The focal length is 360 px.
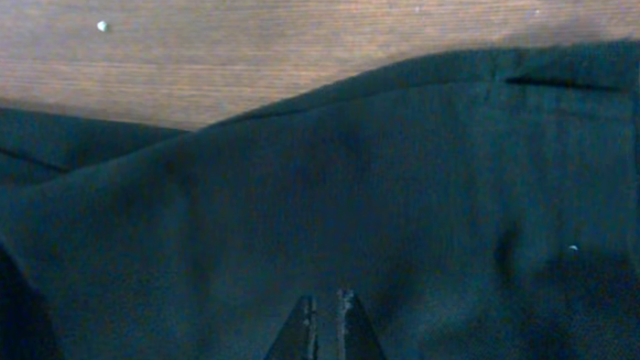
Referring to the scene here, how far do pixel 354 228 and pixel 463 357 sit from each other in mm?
57

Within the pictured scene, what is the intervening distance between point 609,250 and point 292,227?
10.6 cm

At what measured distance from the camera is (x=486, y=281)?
0.399ft

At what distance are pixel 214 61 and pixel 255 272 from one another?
100 mm

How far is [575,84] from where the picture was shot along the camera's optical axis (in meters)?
0.122

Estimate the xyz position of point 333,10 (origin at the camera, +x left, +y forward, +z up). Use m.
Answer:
(-0.006, 0.157, 0.074)

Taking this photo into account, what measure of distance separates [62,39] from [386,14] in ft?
0.586

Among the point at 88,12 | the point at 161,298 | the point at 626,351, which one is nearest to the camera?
the point at 626,351

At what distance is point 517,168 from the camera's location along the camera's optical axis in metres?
0.123

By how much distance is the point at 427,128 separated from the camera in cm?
13.1

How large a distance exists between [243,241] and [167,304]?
0.144 ft

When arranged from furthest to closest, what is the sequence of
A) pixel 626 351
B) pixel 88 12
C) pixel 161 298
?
pixel 88 12 → pixel 161 298 → pixel 626 351

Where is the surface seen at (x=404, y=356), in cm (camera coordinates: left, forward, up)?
(-3.0, 12.6, -6.3)

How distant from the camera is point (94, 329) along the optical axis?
0.157 m

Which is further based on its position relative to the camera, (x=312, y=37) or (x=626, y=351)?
(x=312, y=37)

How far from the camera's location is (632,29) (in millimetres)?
126

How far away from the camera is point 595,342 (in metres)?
0.110

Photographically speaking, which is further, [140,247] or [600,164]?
[140,247]

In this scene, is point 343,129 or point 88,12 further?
point 88,12

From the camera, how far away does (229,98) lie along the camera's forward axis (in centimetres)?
16.2

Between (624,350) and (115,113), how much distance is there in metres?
0.224

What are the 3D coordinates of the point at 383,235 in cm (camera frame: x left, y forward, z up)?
(-2.3, 13.2, -2.0)

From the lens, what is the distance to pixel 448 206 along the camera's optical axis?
0.127 m
